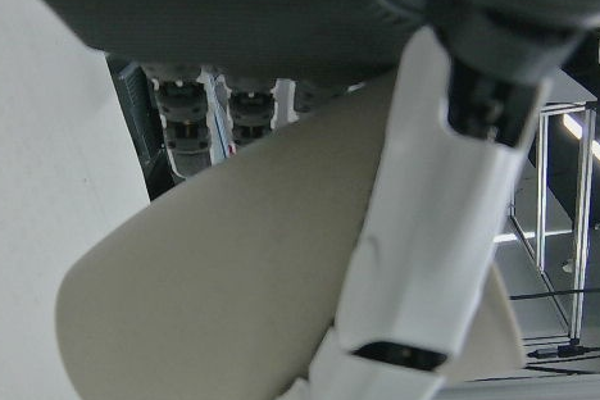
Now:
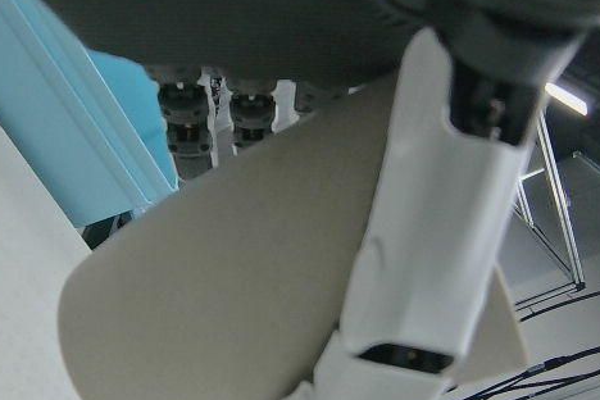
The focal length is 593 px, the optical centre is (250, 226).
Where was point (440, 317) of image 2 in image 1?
moved
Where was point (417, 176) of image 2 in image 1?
moved
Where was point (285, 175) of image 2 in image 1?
moved
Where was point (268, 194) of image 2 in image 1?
moved
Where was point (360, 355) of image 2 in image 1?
on the gripper
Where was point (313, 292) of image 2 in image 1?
moved
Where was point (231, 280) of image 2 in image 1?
moved
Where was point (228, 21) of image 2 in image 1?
on the gripper
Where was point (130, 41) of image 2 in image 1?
on the gripper
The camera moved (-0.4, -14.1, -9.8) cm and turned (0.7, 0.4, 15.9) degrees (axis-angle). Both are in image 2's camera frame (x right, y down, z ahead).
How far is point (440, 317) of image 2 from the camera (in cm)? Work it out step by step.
Same point in image 1: it moved, so can't triangulate
Depth by eye ≈ 8.4 cm
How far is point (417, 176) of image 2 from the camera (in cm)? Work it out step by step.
Same point in image 1: it moved, so can't triangulate
Depth by eye ≈ 7.9 cm
